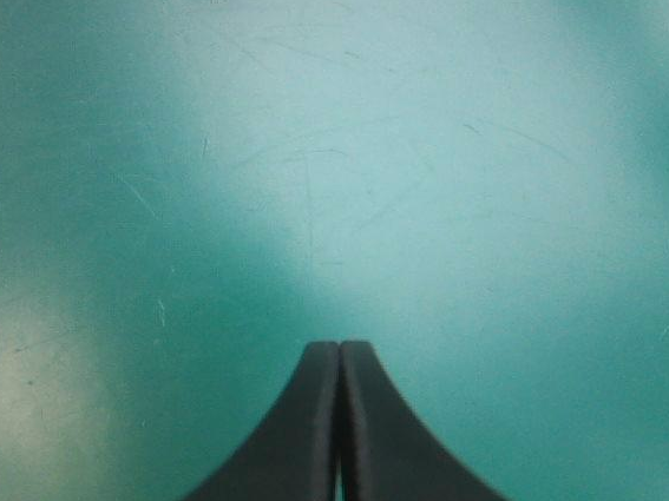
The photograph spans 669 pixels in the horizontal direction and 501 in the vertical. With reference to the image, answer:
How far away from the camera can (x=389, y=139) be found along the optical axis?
0.241 m

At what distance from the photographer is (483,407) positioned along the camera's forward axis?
0.241m

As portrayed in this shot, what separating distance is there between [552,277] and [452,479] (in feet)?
0.634

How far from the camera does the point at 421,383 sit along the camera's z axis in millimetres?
240

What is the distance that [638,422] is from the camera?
9.84 inches

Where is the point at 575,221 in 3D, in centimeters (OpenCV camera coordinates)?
(10.3, -1.3, 25.0)

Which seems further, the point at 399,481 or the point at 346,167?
the point at 346,167

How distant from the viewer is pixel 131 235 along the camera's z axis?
224 mm

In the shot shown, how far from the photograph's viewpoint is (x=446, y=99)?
0.247 meters

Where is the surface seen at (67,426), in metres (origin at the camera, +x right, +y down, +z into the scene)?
(-0.098, 0.065, 0.220)

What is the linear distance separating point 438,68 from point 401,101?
2.2cm

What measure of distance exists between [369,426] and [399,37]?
7.79 inches

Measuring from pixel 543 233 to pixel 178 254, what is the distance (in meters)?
0.151

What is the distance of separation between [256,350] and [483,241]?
0.338ft

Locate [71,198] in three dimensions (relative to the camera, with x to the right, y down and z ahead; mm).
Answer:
(-99, -20, 221)

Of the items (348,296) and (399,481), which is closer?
(399,481)

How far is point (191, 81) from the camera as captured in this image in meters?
0.223

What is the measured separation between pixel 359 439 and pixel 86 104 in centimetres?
19.0

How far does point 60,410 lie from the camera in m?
0.220

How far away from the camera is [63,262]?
0.221 meters
